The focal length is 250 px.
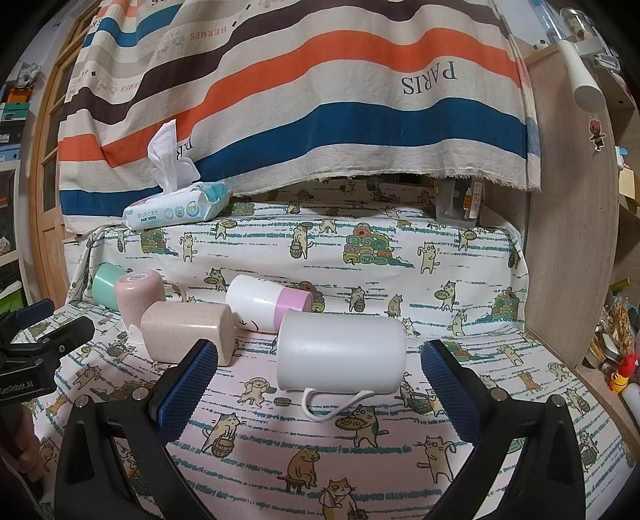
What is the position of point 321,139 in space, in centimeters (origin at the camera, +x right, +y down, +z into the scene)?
(0.2, -18.3, 31.0)

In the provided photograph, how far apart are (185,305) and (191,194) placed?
0.674 ft

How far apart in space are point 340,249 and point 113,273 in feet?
1.478

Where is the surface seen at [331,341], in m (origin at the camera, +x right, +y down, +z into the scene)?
(0.010, 0.061, 0.202)

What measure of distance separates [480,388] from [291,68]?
459 millimetres

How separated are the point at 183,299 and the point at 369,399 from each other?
36.8 centimetres

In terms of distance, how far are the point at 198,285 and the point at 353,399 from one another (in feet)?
1.092

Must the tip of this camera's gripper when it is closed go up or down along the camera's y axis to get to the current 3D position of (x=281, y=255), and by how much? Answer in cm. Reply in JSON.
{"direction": "up", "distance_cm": 5.7}

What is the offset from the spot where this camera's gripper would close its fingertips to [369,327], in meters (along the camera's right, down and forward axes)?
(0.042, 0.015, 0.082)

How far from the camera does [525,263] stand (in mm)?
321

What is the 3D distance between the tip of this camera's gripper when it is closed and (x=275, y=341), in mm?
207

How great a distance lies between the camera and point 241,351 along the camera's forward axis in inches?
11.48

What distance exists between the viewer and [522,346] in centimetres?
26.5

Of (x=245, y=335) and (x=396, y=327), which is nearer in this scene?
(x=396, y=327)

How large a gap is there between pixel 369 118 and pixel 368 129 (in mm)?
18

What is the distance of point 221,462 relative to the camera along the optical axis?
0.137m

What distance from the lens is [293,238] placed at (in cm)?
36.5

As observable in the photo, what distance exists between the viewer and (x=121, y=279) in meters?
0.274

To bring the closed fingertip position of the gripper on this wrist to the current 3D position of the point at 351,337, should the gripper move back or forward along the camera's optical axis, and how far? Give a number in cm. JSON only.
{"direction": "forward", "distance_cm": 7.4}

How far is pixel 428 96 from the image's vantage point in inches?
11.51

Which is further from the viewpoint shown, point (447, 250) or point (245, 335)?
point (447, 250)

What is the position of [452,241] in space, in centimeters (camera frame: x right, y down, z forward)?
(21.1, -4.5, 35.0)

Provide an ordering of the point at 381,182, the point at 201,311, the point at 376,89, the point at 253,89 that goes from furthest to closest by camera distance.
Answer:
1. the point at 381,182
2. the point at 253,89
3. the point at 376,89
4. the point at 201,311

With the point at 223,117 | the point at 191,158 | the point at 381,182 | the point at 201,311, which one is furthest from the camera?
the point at 381,182

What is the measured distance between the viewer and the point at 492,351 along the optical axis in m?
0.270

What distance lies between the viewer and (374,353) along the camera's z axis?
19.6cm

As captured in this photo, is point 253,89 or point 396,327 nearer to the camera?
point 396,327
